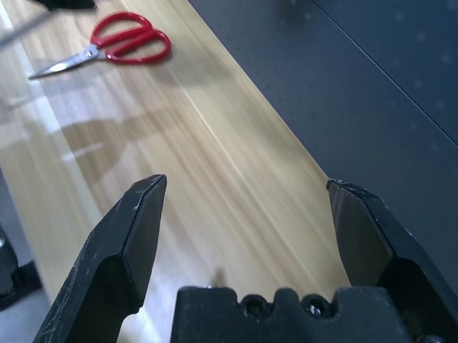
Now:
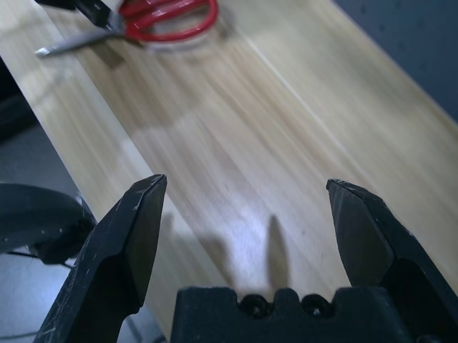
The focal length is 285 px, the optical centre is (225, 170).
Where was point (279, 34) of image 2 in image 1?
[207, 90]
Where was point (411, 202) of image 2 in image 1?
[289, 223]
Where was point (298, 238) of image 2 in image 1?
[196, 239]
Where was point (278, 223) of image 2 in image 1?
[182, 225]
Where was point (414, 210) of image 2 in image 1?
[291, 229]
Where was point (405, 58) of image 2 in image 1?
[294, 124]
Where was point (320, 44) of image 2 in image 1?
[237, 103]
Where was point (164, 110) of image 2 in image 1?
[100, 123]
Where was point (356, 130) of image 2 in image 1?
[254, 166]
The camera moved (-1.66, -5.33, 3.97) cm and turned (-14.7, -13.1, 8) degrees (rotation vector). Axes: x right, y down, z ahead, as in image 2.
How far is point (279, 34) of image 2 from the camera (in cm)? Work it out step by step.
In image 1: (207, 90)
Lens distortion: small
With the camera's turn undone = (207, 90) rotated by (14.7, 13.1, -8) degrees = (256, 1)
Disparity in y = 1 − 34 = -33 px
Pixels from centre = 1 − 170 = -169 px
Depth = (focal length × move down − pixels from centre × move ahead) ÷ disparity = (285 × (-5.33) − (-169) × 3.97) ÷ (-33) = (-1519.05 − (-670.93)) ÷ (-33) = -848.12 ÷ (-33) = 25.7 cm
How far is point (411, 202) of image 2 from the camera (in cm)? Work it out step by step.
In image 1: (289, 223)
Lens distortion: small
With the camera's turn undone = (289, 223) rotated by (14.7, 13.1, -8) degrees = (364, 136)
Disparity in y = 136 − 202 = -66 px
Pixels from centre = 136 − 170 = -34 px
Depth = (focal length × move down − pixels from centre × move ahead) ÷ disparity = (285 × (-5.33) − (-34) × 3.97) ÷ (-66) = (-1519.05 − (-134.98)) ÷ (-66) = -1384.07 ÷ (-66) = 21.0 cm
